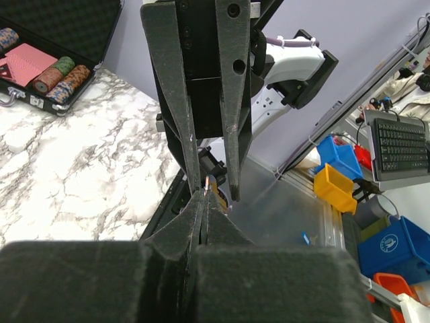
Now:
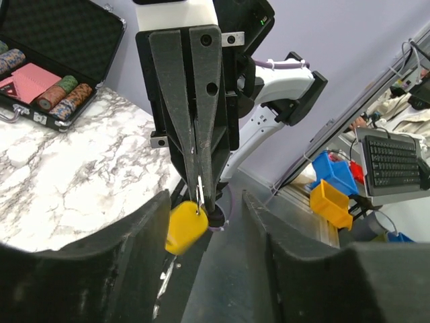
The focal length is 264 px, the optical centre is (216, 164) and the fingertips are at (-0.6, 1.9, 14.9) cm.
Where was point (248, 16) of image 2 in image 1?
out of view
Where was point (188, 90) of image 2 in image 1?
[195, 70]
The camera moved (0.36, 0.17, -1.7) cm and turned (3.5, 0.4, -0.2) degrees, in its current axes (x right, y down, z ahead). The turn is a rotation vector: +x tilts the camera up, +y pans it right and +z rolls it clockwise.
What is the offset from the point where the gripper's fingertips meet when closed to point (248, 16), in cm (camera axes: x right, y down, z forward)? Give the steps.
In image 1: out of view, so can't triangulate
Depth by eye ≈ 25.0 cm
Right of the camera ≈ 3.0 cm
Down from the camera ≈ -14.2 cm
Offset = (right, down, depth) - fingertips = (3.0, -14.2, 25.0) - (-0.6, 1.9, 14.9) = (3.6, -16.1, 10.1) cm
Would the fingertips close on that exact spot? no
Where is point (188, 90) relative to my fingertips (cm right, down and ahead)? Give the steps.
In image 1: (195, 70)
Lens distortion: small
Corrected for the turn = (195, 70) rotated by (-3.5, -0.4, 0.2) degrees = (194, 88)
Disparity in x = 194 - 188 = 6 px, too small to triangulate
Depth by eye ≈ 18.6 cm
Right of the camera = (x - centre x) * depth / focal length = (188 - 216) * 18.6 / 264 = -2.0 cm
Down from the camera = (y - centre y) * depth / focal length = (90 - 164) * 18.6 / 264 = -5.2 cm
Offset = (right, down, depth) - fingertips = (-2.0, -5.2, 18.6) - (-0.6, 1.9, 14.9) = (-1.4, -7.1, 3.7) cm
Would the fingertips close on that exact spot? no
